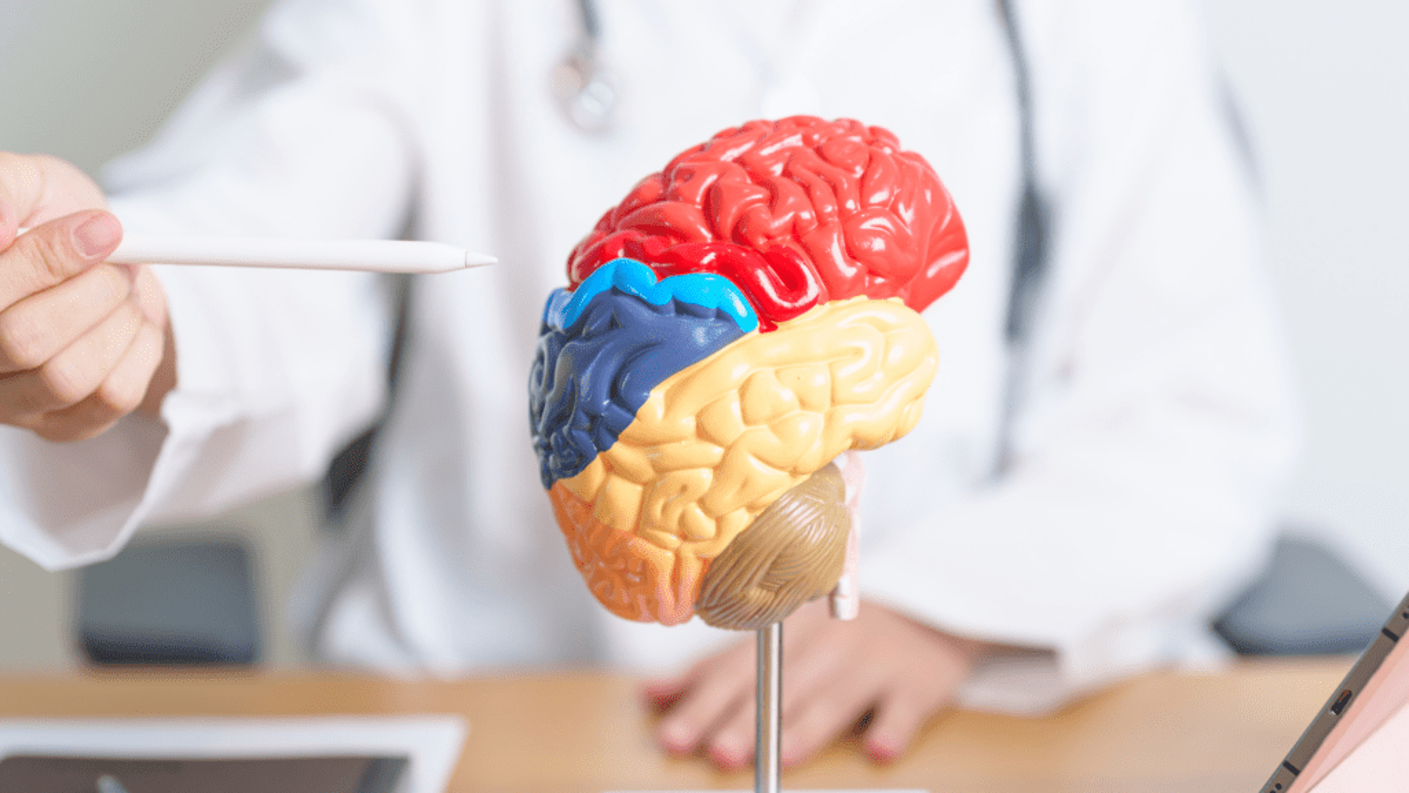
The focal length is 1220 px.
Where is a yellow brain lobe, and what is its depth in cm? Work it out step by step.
Location: (757, 428)
Opposite edges: (585, 550), (923, 324)
Apparent span = √((923 − 585)² + (550 − 324)²) = 407 px
Actual span ≈ 11.5 cm
Distance = focal length × actual span ÷ apparent span = 1220 × 11.5 ÷ 407 = 34.5 cm
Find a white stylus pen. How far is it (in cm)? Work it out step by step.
Location: (295, 254)
Opposite edges: (19, 229), (493, 259)
Apparent span = √((493 − 19)² + (259 − 229)²) = 475 px
Actual span ≈ 13.5 cm
Distance = focal length × actual span ÷ apparent span = 1220 × 13.5 ÷ 475 = 34.7 cm
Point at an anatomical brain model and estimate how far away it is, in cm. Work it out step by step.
Location: (738, 362)
Opposite edges: (614, 613), (856, 121)
Apparent span = √((856 − 614)² + (613 − 121)²) = 548 px
Actual span ≈ 15.8 cm
Distance = focal length × actual span ÷ apparent span = 1220 × 15.8 ÷ 548 = 35.2 cm
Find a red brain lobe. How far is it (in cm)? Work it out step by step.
Location: (790, 218)
Opposite edges: (601, 218), (962, 223)
Apparent span = √((962 − 601)² + (223 − 218)²) = 361 px
Actual span ≈ 10.8 cm
Distance = focal length × actual span ÷ apparent span = 1220 × 10.8 ÷ 361 = 36.5 cm
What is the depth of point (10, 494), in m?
0.490
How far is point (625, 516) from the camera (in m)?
0.352
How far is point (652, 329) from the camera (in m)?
0.345
